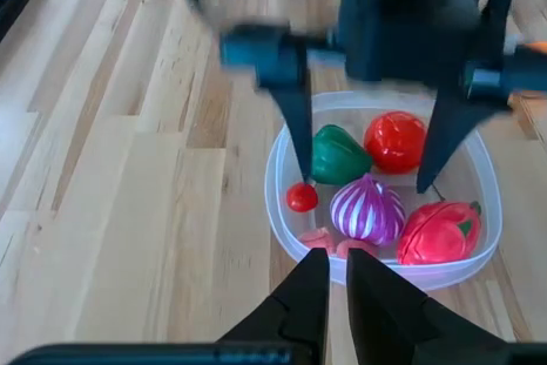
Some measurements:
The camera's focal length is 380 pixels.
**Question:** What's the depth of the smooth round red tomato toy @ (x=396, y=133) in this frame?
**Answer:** around 30.6 centimeters

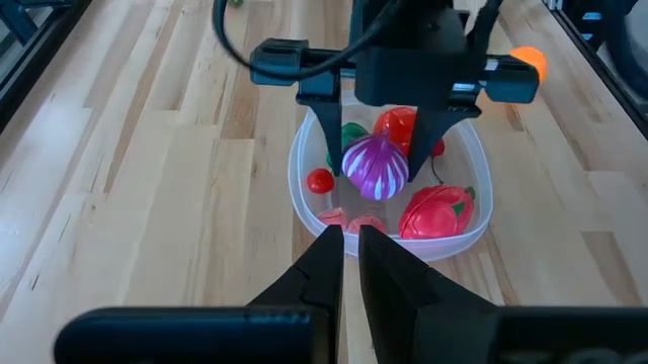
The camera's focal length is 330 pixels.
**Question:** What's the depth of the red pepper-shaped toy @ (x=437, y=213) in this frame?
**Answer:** around 26.1 centimeters

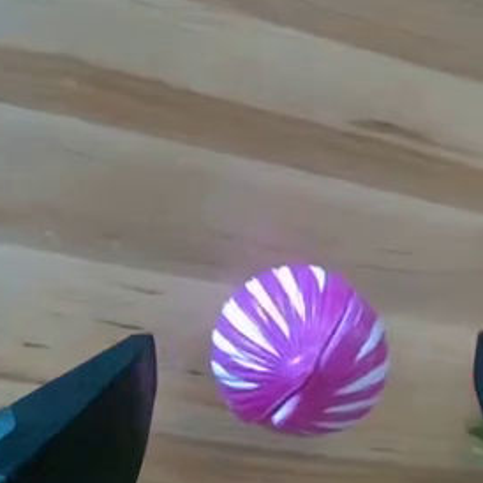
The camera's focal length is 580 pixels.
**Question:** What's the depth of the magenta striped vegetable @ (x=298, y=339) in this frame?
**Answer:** around 15.8 centimeters

